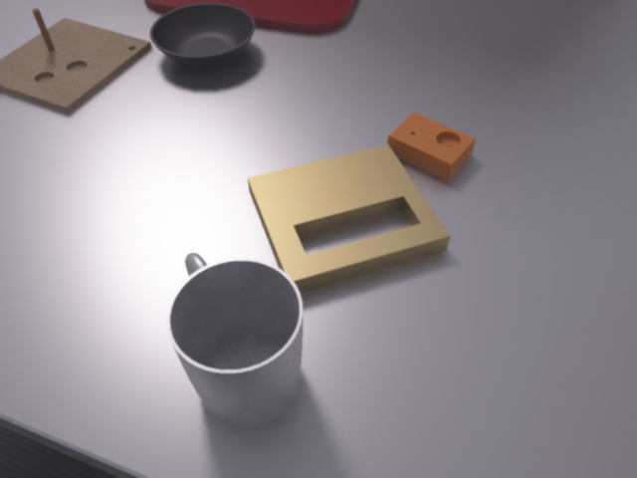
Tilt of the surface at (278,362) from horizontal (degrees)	90°
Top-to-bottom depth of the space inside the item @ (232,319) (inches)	3 inches
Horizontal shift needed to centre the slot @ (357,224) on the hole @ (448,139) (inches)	5 inches
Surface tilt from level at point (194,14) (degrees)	56°
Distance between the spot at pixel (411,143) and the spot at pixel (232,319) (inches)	9 inches
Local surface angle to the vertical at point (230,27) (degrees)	48°
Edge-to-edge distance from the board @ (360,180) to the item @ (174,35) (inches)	7 inches
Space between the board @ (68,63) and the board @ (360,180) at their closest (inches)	9 inches
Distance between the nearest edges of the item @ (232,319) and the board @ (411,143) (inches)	8 inches
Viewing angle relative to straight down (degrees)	40°
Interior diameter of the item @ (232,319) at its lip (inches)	3 inches
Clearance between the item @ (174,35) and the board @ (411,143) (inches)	8 inches
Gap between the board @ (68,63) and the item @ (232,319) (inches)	11 inches
